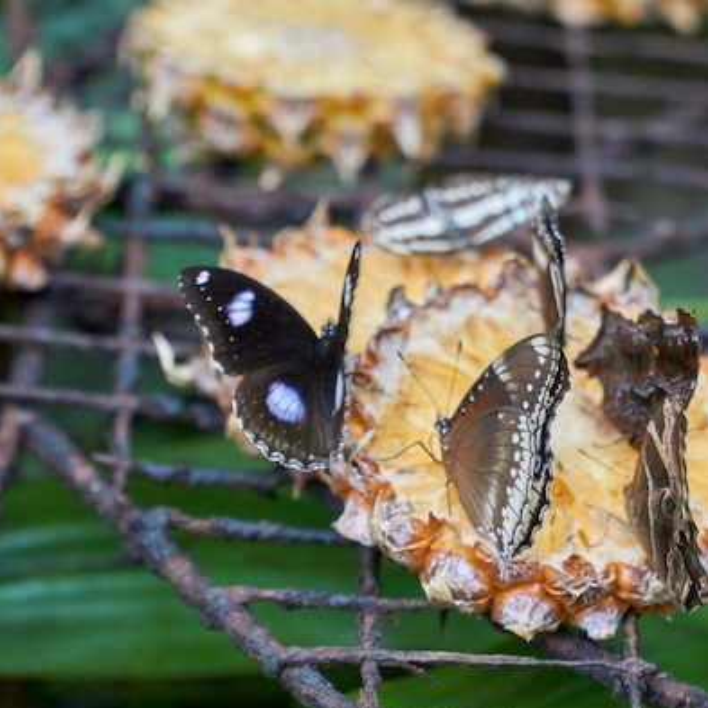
The real-world length of the butterfly near [512, 417] comes to approximately 7.8 centimetres.
The butterfly near [512, 417] lies at roughly 40.0 centimetres from the camera.
The straight-line distance between the black butterfly with white spots near [276, 363] and the butterfly near [512, 417] is 5.7 centimetres.
The black butterfly with white spots near [276, 363] lies at roughly 41.8 centimetres from the camera.
